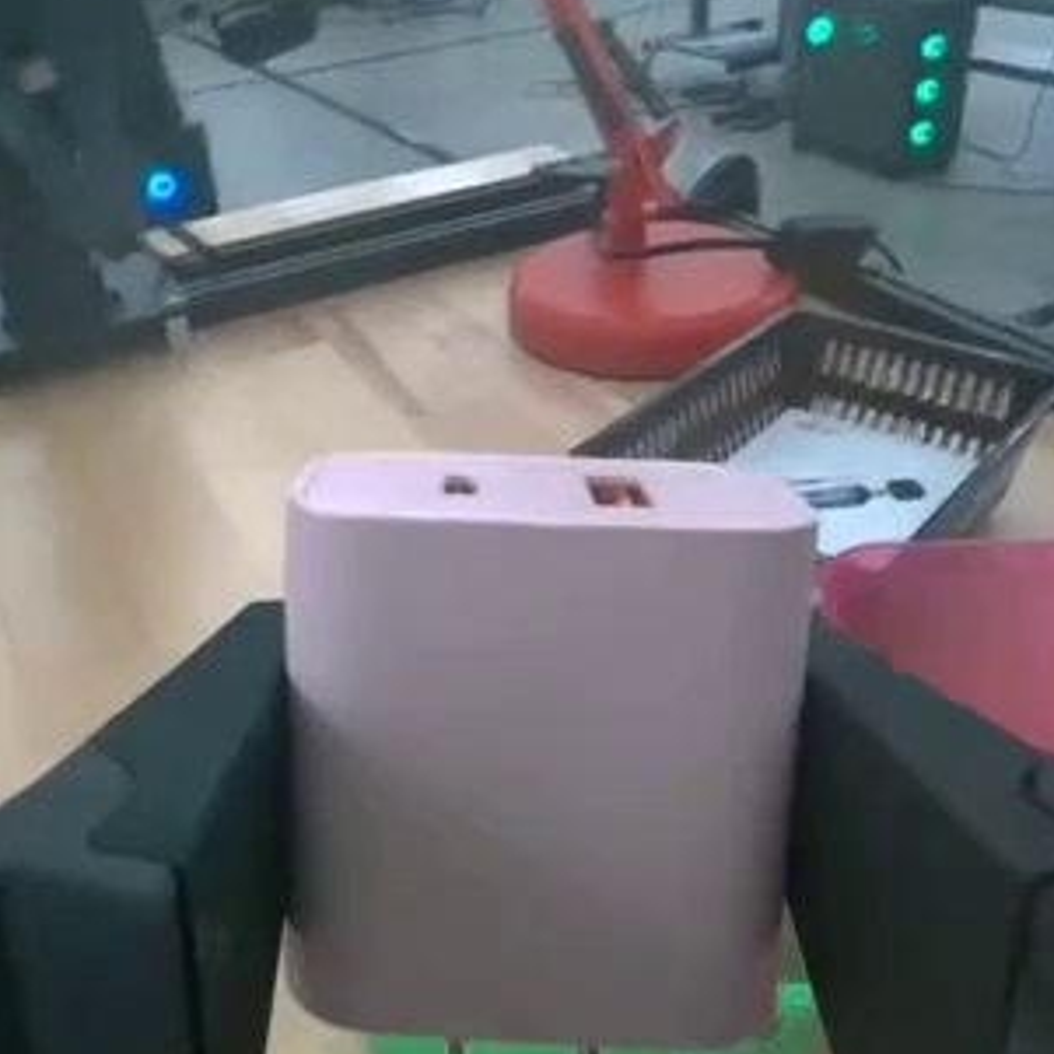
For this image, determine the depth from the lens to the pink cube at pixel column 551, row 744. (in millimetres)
84
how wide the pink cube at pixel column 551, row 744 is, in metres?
0.038
